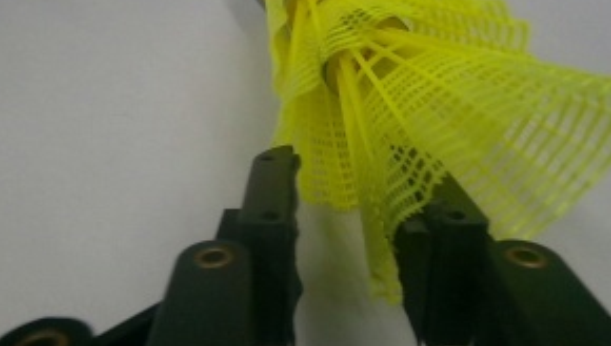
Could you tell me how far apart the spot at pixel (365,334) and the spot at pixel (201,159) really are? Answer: 6.6 cm
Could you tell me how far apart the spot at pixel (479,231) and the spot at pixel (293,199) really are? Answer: 3.1 cm
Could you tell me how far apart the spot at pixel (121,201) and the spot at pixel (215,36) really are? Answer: 6.8 cm
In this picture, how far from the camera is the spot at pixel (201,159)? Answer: 13.4 cm
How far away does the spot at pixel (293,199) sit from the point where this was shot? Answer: 8.2 cm
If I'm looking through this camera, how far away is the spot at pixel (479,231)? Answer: 7.2 cm
